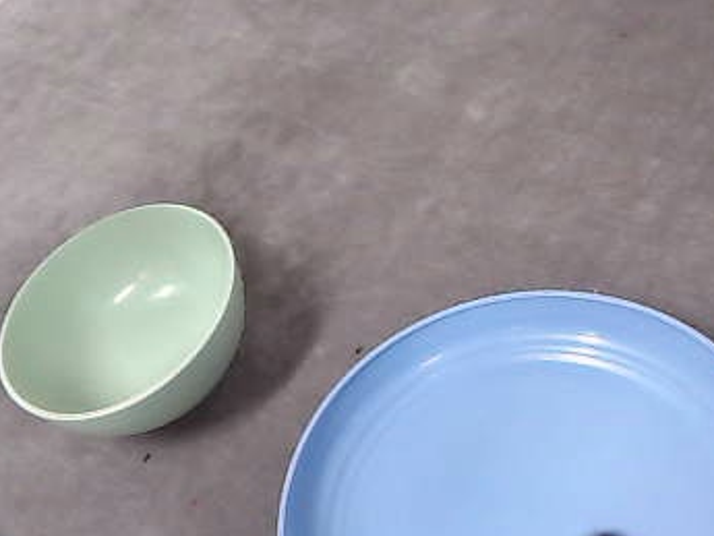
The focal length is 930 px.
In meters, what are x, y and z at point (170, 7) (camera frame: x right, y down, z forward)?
(-0.145, -0.202, 0.735)

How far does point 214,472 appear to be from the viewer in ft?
1.459

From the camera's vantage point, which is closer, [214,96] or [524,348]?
[524,348]

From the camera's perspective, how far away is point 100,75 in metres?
0.708

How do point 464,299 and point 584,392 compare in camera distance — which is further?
point 464,299

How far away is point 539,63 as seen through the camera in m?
0.555

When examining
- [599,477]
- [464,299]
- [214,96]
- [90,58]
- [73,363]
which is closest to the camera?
[599,477]

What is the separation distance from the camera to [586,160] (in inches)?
19.51

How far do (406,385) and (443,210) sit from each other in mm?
119

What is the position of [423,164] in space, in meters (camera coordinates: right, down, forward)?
(0.037, -0.058, 0.535)

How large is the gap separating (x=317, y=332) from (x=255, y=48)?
26.4cm

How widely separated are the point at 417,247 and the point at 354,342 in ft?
0.209

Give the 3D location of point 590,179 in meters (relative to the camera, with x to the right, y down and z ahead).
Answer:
(0.118, -0.044, 0.487)

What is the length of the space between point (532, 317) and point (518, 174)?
0.112 meters

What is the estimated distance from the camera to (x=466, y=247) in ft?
1.590

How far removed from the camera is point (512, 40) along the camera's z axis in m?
0.576

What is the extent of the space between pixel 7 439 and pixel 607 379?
0.320m

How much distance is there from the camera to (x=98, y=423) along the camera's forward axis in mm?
428

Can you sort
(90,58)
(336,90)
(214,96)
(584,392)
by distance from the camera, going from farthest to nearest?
(90,58) > (214,96) > (336,90) > (584,392)

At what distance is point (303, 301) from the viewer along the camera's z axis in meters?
0.498

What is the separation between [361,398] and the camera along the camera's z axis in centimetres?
41.9

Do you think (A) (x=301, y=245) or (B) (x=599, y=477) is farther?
(A) (x=301, y=245)

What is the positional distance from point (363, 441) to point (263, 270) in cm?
14.6
